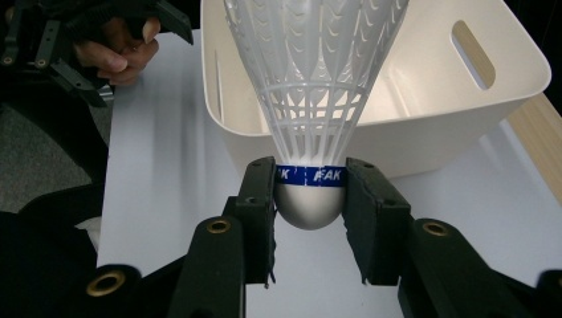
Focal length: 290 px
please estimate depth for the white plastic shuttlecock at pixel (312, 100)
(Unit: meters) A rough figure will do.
Close to 0.08 meters.
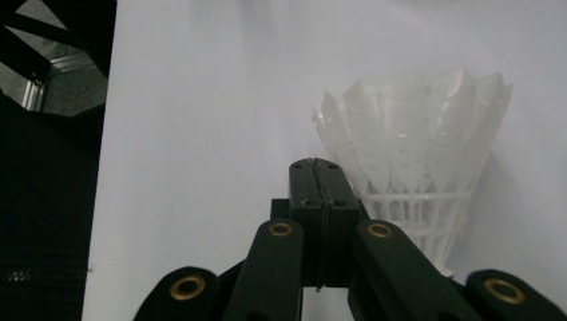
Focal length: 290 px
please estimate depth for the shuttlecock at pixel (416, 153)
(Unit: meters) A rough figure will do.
Close to 0.09 meters.
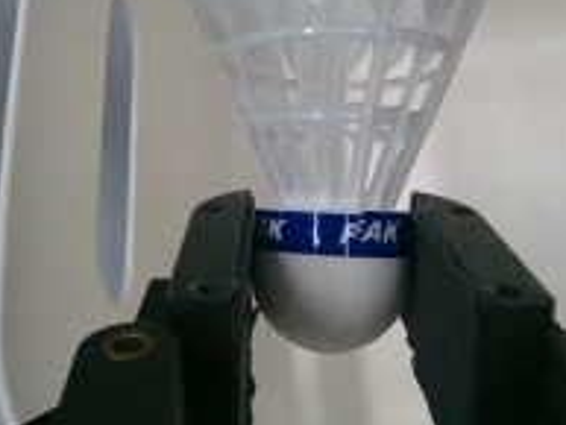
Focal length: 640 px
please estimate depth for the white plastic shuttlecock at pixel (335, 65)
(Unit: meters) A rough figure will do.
Close to 0.08 meters.
